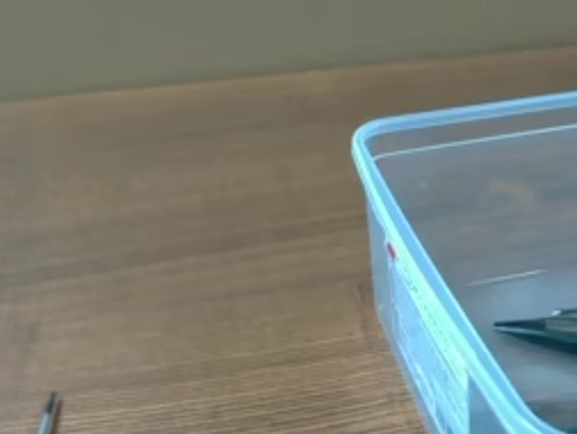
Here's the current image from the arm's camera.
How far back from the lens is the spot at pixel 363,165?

Roughly 298 mm.

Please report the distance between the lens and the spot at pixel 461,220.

362 mm or so.

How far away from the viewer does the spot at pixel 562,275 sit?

382 mm or so.

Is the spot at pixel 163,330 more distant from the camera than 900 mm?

Nope.

